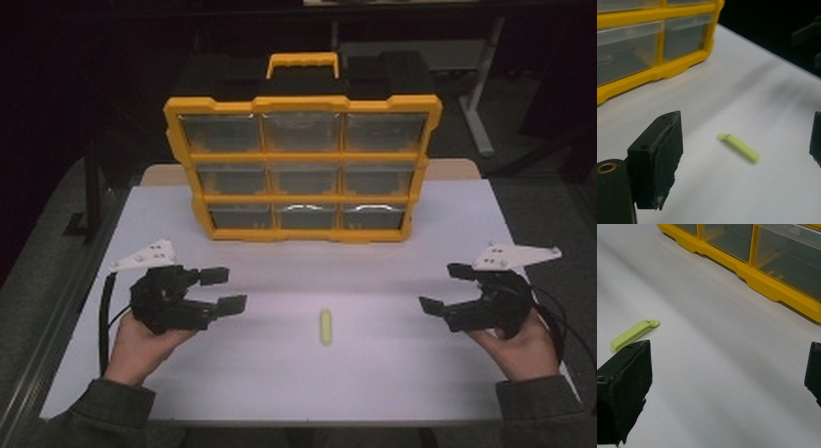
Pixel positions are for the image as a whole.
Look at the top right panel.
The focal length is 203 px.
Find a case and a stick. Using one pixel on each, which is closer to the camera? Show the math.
Case: at (602, 56), depth ≈ 25.3 cm
Stick: at (740, 148), depth ≈ 29.1 cm
Depths: 25.3 < 29.1
Closer: case
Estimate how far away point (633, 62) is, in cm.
30.2
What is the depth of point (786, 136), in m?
0.352
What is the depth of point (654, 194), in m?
0.070
